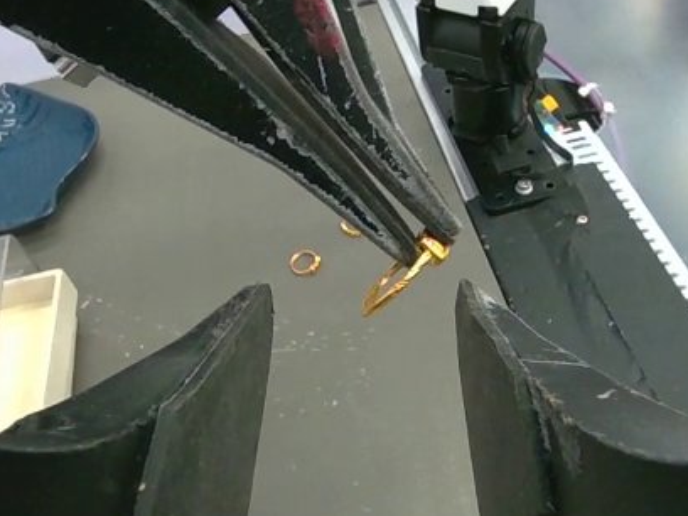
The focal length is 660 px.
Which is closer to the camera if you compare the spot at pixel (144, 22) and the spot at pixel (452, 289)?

The spot at pixel (144, 22), it seems.

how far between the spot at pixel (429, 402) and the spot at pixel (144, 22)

Around 369mm.

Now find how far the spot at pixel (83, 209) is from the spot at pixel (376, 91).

roughly 503mm

